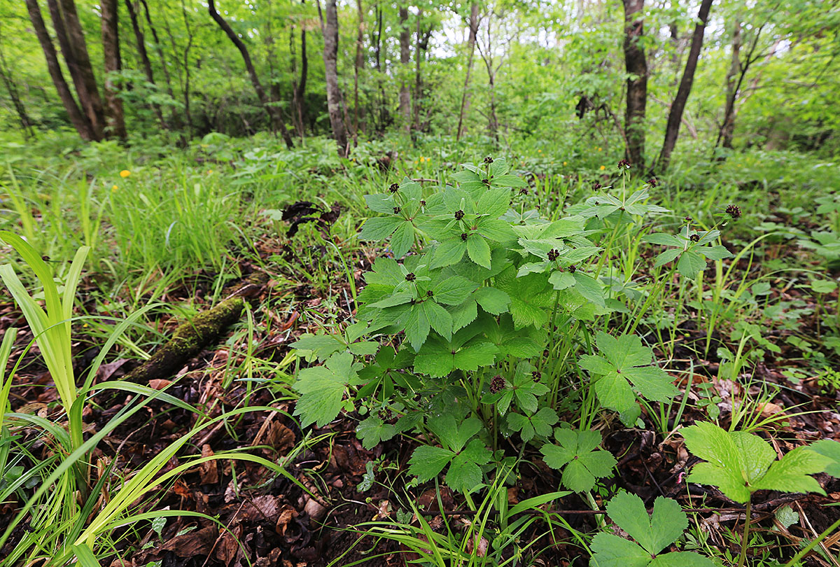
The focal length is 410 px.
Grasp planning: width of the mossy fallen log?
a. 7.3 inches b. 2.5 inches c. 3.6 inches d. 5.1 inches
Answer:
b
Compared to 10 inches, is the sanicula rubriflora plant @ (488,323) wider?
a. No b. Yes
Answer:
b
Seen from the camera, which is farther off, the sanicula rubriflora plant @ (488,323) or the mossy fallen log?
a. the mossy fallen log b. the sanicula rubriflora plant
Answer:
a
